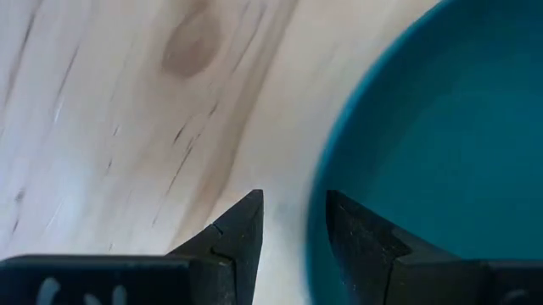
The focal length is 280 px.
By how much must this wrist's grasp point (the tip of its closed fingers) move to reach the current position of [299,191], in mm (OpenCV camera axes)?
(2, -2, 19)

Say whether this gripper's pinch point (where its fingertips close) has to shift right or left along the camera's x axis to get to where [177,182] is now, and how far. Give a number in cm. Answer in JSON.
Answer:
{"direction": "left", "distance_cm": 5.0}

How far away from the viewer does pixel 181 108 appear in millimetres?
108

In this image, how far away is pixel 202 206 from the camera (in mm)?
120

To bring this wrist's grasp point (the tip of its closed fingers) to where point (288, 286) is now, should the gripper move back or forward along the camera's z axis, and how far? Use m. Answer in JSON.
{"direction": "forward", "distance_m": 0.030}

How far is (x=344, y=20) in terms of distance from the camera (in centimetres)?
11.5

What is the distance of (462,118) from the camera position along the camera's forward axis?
0.429 feet

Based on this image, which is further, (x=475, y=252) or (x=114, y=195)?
(x=475, y=252)

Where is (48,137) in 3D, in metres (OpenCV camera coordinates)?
(-0.083, -0.006, 0.100)

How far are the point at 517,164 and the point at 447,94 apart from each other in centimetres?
5.7

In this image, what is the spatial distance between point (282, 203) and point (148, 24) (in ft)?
0.30

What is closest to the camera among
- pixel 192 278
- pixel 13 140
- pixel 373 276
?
pixel 192 278

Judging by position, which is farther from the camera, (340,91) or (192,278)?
(340,91)

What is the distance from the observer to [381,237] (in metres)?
0.07

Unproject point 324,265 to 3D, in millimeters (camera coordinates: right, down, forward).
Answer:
(25, 55, 135)

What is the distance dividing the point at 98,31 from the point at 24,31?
0.02 metres

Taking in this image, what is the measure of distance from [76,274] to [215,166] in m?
0.08

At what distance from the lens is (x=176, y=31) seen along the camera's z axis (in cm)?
10.2

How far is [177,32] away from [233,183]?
6.4cm

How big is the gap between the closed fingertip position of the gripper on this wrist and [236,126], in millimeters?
40

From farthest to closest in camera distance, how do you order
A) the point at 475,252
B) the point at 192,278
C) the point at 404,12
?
the point at 475,252
the point at 404,12
the point at 192,278

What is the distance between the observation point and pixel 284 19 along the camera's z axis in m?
0.11

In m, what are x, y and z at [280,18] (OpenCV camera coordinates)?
(0.003, -0.054, 0.109)

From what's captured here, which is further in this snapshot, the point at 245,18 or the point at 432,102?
the point at 432,102

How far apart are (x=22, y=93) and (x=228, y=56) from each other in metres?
0.07

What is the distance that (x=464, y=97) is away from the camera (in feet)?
0.42

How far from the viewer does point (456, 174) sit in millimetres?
136
